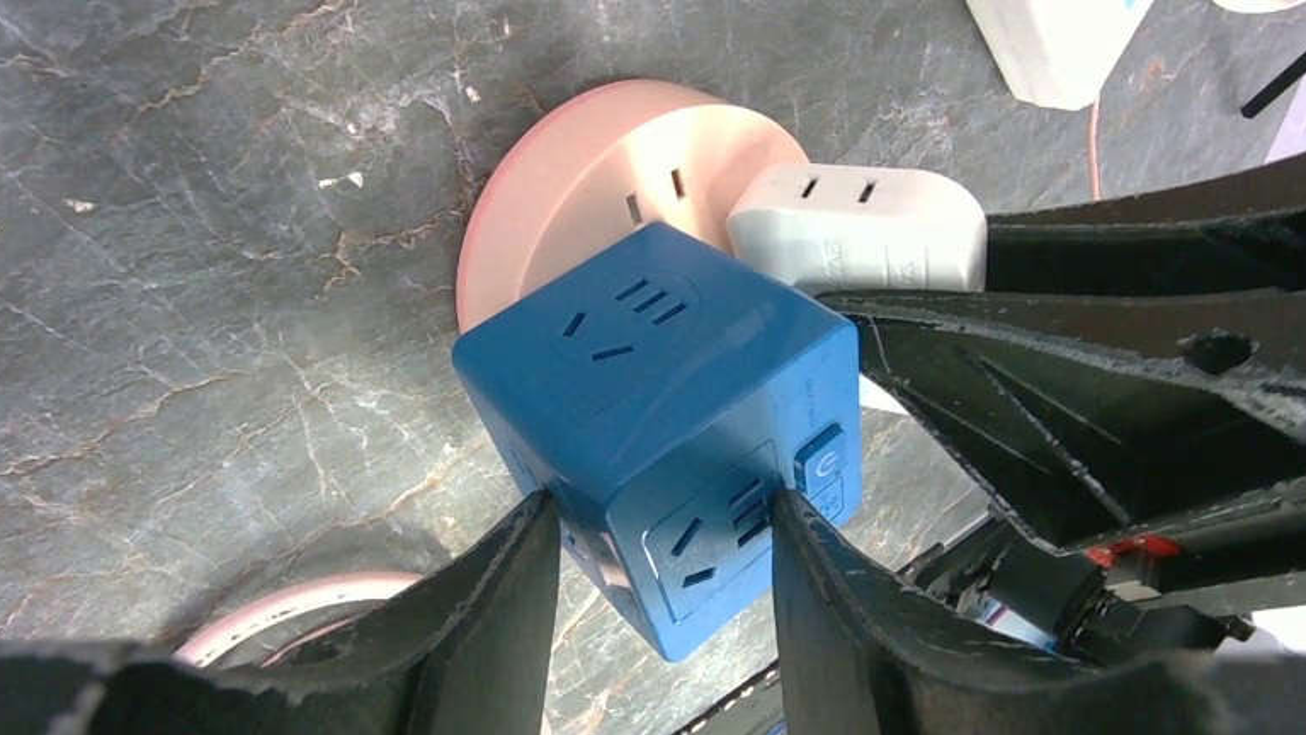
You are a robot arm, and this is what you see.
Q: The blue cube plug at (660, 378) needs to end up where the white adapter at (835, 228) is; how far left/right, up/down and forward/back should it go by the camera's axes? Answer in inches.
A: 1.4 in right, 1.3 in up and 0.9 in forward.
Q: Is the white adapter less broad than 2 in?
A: Yep.
